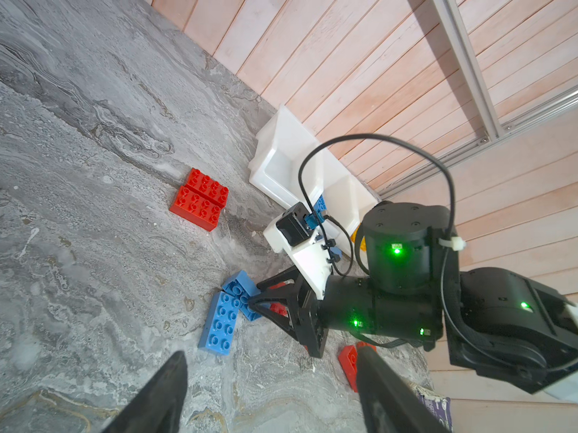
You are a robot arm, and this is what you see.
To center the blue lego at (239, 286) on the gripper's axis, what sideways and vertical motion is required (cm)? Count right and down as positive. (-4.1, 12.8)
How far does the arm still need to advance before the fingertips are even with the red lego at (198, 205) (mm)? 253
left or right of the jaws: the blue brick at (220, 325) left
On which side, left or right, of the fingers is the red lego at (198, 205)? left
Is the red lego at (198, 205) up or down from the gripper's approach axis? down
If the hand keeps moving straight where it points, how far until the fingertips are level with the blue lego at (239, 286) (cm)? 19.5
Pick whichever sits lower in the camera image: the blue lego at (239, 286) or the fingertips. the fingertips
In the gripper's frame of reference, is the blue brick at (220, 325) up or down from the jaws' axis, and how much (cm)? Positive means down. 14.5
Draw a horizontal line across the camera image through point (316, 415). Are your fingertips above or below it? above
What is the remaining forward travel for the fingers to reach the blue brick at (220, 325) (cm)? 14.9
